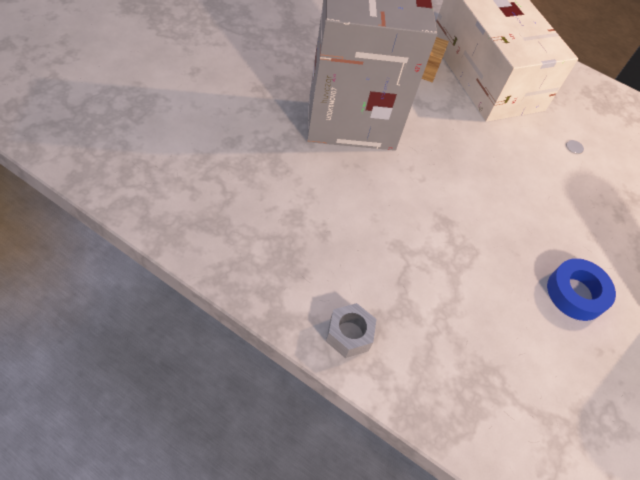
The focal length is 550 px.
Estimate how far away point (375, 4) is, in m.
0.499
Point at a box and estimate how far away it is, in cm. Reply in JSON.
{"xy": [368, 70], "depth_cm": 52.3}
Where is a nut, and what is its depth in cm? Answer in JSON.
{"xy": [356, 318], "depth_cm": 48.7}
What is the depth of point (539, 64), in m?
0.603
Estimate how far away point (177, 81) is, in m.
0.633
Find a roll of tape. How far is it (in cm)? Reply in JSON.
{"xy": [590, 280], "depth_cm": 54.2}
